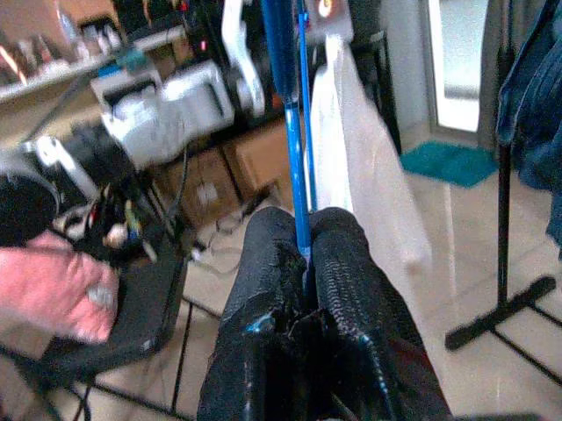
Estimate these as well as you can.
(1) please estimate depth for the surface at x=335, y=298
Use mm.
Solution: The camera is 63 mm from the surface at x=335, y=298.
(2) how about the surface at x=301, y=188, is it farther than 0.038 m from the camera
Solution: Yes.
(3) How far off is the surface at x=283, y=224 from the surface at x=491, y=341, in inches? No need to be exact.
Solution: About 40 in, straight-line.
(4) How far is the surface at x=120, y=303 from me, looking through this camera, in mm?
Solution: About 905 mm from the camera.
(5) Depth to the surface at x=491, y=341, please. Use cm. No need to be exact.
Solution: That's 89 cm.
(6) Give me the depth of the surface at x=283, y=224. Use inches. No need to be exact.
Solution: Around 3 in.
